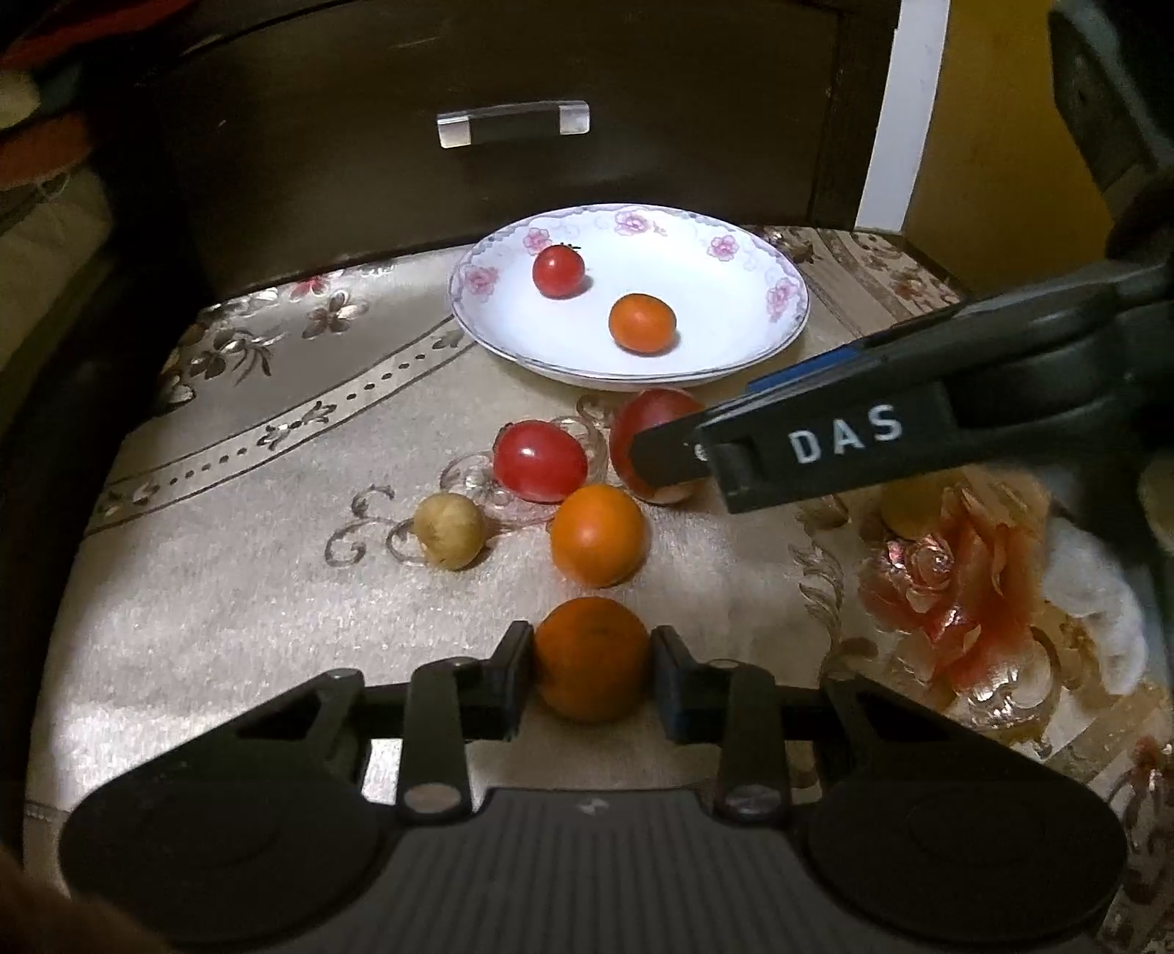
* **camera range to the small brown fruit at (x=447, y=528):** 7.0 inches.
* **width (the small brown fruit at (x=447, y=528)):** 0.9 inches.
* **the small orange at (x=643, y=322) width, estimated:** 1.2 inches.
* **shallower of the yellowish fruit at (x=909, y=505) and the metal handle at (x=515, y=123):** The yellowish fruit.
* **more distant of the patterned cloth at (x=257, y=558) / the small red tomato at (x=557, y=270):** The small red tomato.
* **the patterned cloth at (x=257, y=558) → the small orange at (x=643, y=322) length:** 7.7 inches.
